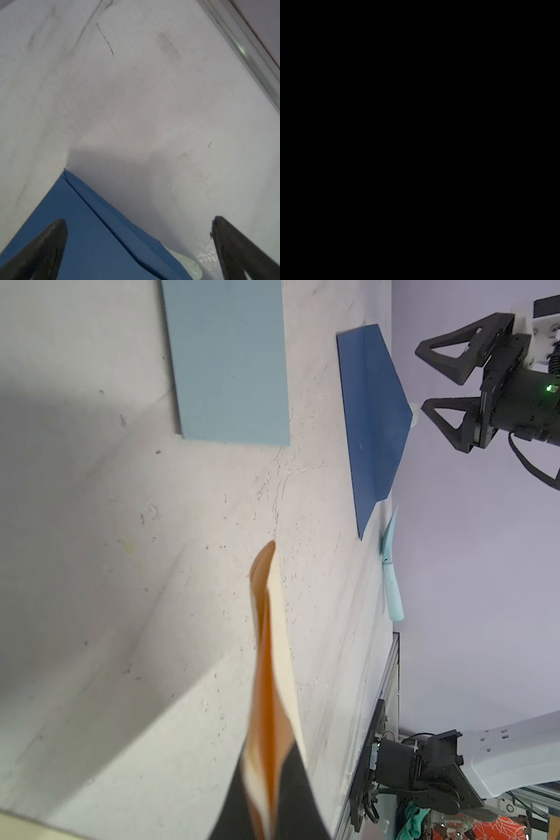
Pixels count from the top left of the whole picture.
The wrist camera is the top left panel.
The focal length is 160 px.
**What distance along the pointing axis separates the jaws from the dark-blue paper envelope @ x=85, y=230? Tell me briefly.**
The gripper's remaining advance to be level with the dark-blue paper envelope @ x=85, y=230 is 37 mm.

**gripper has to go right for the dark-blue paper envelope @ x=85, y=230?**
no

